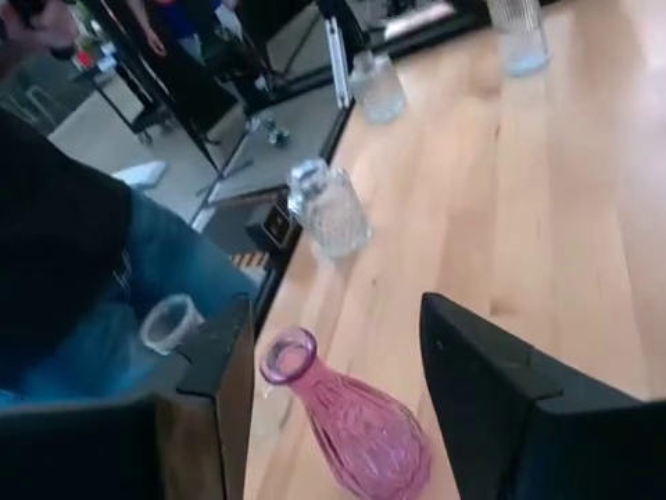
> Depth estimate for point 455,195, please. No need to be exact. Say it as you would aloud.
Four hundred eighty-two millimetres.
> Report the depth value at point 13,164. No need to be exact. Say it as you would aloud.
Five hundred two millimetres.
> Find how much deeper point 484,111 is than point 396,424 in this image. No need to be exact. Say it as you would aloud.
Two hundred seventy-five millimetres.
> which is deeper point 296,179 or point 186,475
Point 296,179.
> Give me the depth of point 526,206. No need to be exact. Say it as you would aloud.
Four hundred twenty-seven millimetres.
> What distance separates point 396,424 from point 13,164? No need to be exact. Say it as you would aloud.
Five hundred seventeen millimetres.
